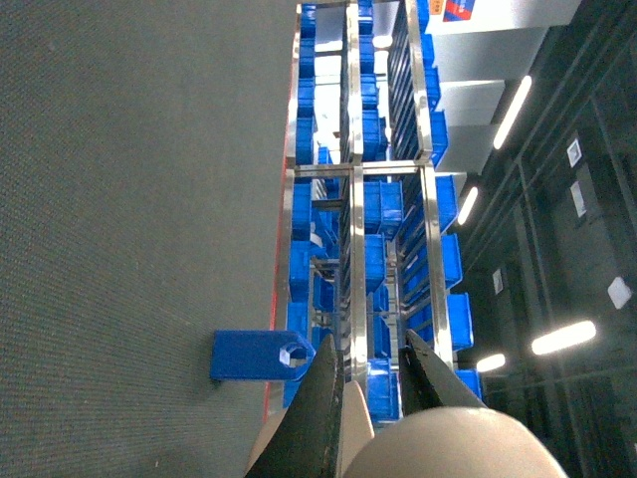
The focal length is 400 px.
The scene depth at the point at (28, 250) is 18 centimeters.
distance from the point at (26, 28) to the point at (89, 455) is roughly 22 centimeters
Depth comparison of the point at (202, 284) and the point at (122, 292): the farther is the point at (202, 284).
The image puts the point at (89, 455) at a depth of 22 centimeters.
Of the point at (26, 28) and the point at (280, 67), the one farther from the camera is the point at (280, 67).
